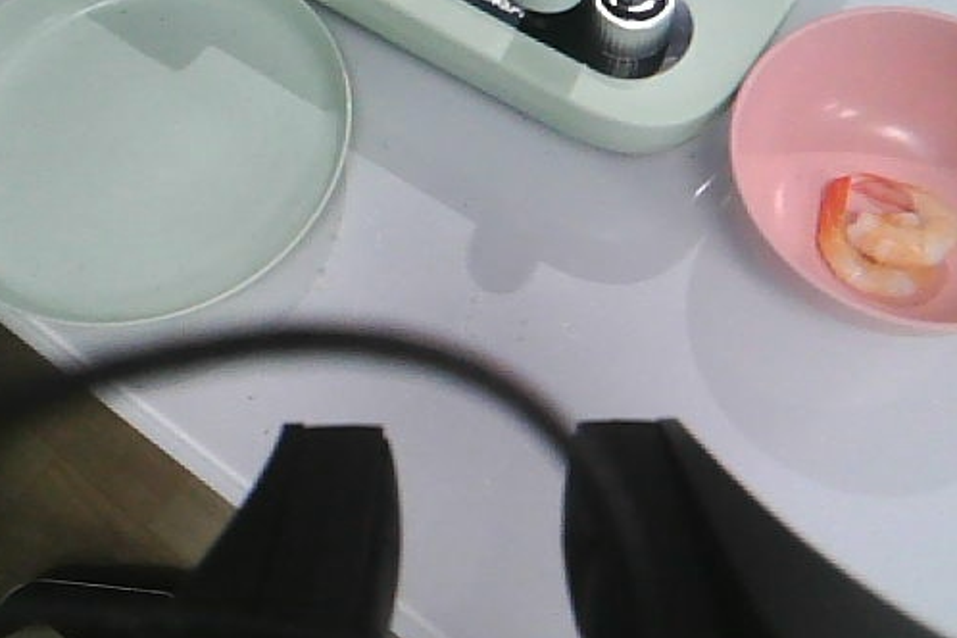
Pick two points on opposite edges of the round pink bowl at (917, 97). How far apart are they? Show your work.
Actual size ≈ 12.4 cm
Opposite edges: (906, 8), (906, 321)
Size in the image = 321 − 8 = 313 px
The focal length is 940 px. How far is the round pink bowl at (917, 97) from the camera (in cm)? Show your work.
Distance from the camera = focal length × actual size / size in the image = 940 × 12.4 / 313 = 37.2 cm
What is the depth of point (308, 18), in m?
0.43
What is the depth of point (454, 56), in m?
0.39
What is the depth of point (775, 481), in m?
0.36
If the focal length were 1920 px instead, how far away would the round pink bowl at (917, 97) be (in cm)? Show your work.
Distance from the camera = focal length × actual size / size in the image = 1920 × 12.4 / 313 = 76.1 cm
